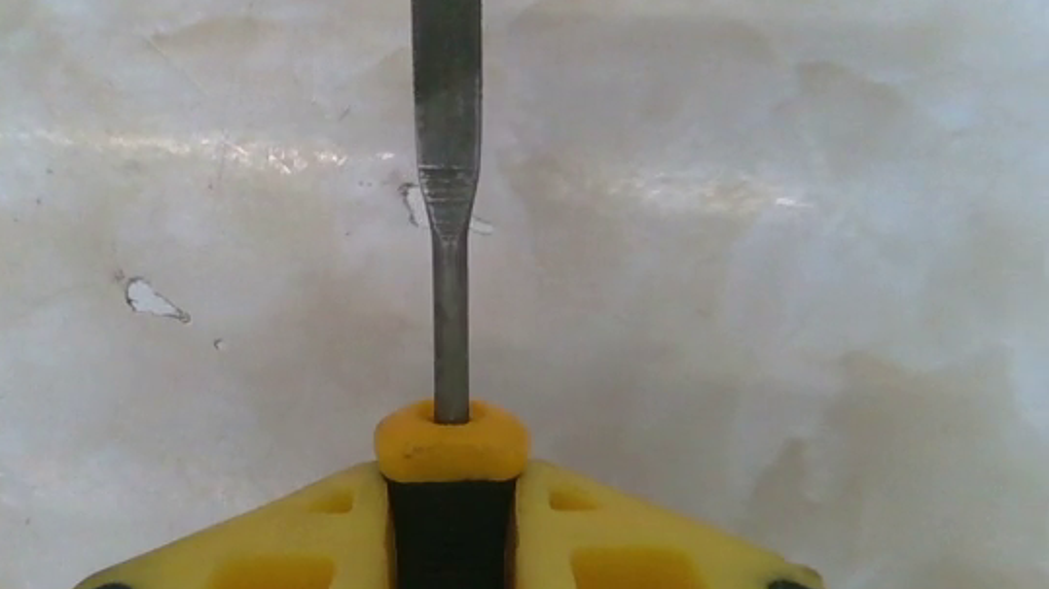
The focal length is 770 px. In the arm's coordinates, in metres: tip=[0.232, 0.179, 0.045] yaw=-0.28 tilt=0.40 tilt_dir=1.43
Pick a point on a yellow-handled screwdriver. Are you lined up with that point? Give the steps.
Yellow-handled screwdriver: pixel (456, 554)
Going straight down, the gripper lands at: (447, 503)
Gap right in the picture ≈ 0.001 m
Gap up in the picture ≈ -0.001 m
Picture right, in the arm's axes = (cos(yaw), sin(yaw)) = (cos(-0.28), sin(-0.28)) = (0.961, -0.276)
Picture up, in the arm's axes = (-sin(yaw), cos(yaw)) = (0.276, 0.961)
Move = gap right × picture right + gap up × picture up = 0.001 × (0.961, -0.276) + (-0.001) × (0.276, 0.961) = (0.001, -0.001) m
Goal = tip + move = (0.232, 0.179) + (0.001, -0.001) = (0.233, 0.178) m
Distance to move = √(0.001² + (-0.001)²) = 0.001 m
Lined up (within 0.02 m)? 0.001 < 0.02, so yes
